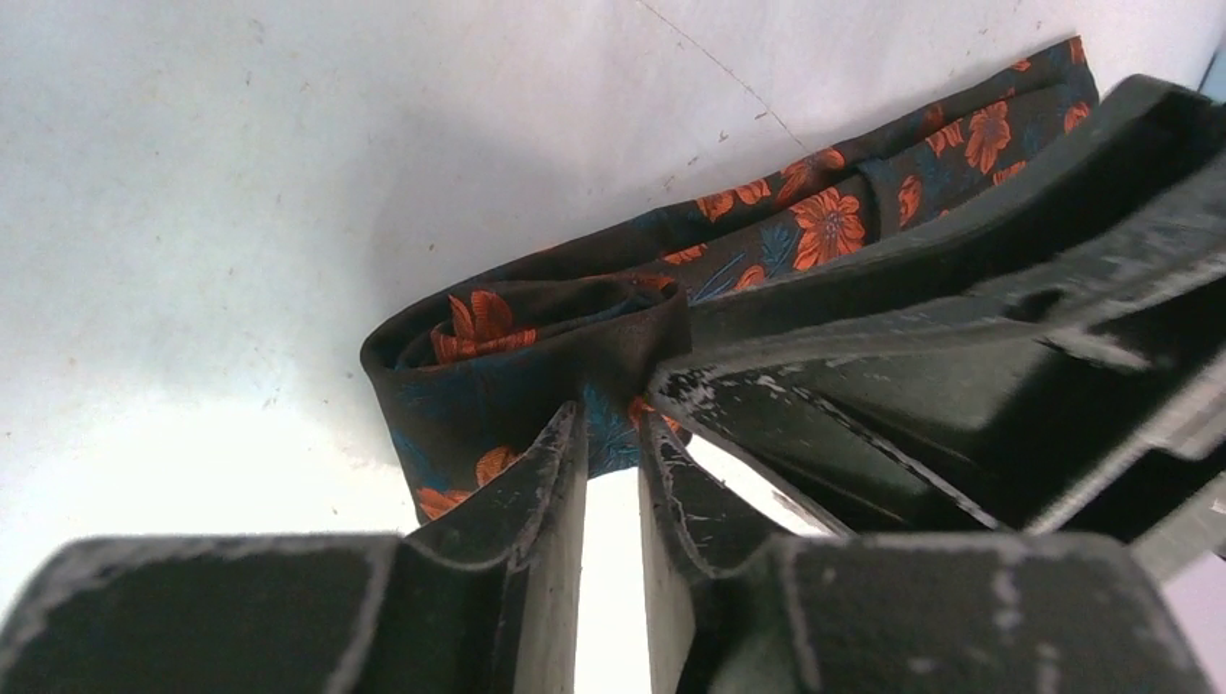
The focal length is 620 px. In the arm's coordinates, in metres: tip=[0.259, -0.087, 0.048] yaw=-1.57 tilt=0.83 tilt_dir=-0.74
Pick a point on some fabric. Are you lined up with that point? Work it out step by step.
Fabric: pixel (551, 331)
Where the gripper would land if lowered vertically: (607, 422)
Error right in the image ≈ -0.010 m
Error up in the image ≈ 0.023 m
Image right, in the arm's axes = (cos(yaw), sin(yaw)) = (cos(-1.57), sin(-1.57)) = (0.001, -1.000)
Image up, in the arm's axes = (-sin(yaw), cos(yaw)) = (1.000, 0.001)
Move = error right * image right + error up * image up = -0.010 * (0.001, -1.000) + 0.023 * (1.000, 0.001) = (0.023, 0.010) m
Target = tip + move = (0.259, -0.087) + (0.023, 0.010) = (0.282, -0.077) m
Distance to move = sqrt(0.023^2 + 0.010^2) = 0.025 m
Lined up (within 0.02 m)? 0.025 >= 0.02, so no
